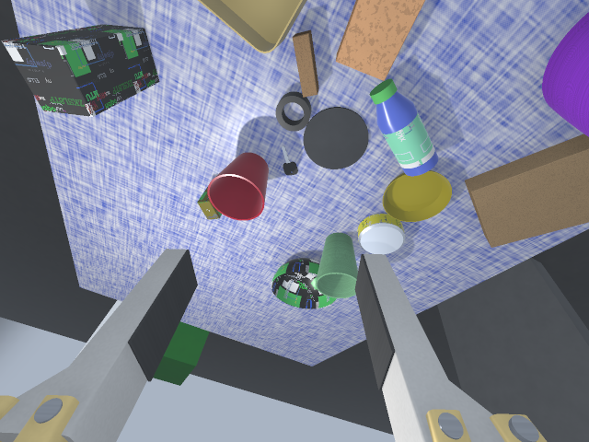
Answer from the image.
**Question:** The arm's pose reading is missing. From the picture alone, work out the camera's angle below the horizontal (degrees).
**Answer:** 47 deg

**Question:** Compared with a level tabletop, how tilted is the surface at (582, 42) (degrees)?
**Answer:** 87 deg

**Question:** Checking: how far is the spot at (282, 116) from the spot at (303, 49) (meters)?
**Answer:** 0.089 meters

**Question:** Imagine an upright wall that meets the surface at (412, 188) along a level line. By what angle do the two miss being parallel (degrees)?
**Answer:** 90 deg

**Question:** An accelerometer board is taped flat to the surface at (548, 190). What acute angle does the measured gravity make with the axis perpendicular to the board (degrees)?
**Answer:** 0 deg

